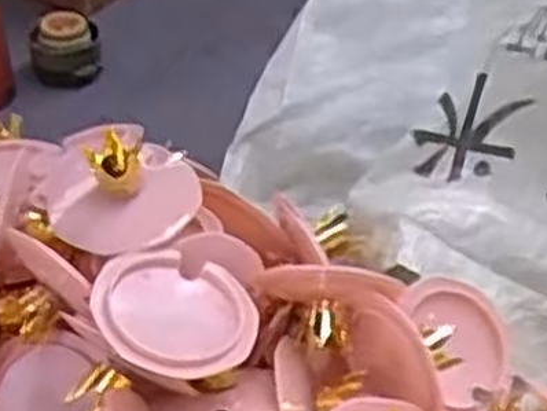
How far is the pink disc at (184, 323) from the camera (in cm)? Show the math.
Edge pixels: (90, 312), (259, 312)
True span ≈ 7.8 cm
Span in the image = 259 - 90 = 169 px
Focal length ≈ 1020 px
Distance from the camera = focal length · true span / span in the image = 1020 · 7.8 / 169 = 47.1 cm
